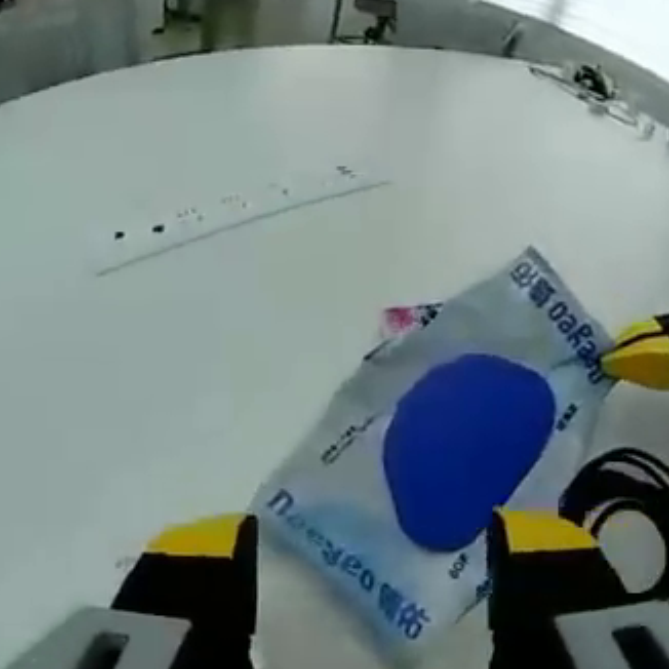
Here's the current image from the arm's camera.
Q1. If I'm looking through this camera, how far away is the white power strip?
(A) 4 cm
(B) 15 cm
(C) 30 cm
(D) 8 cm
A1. C

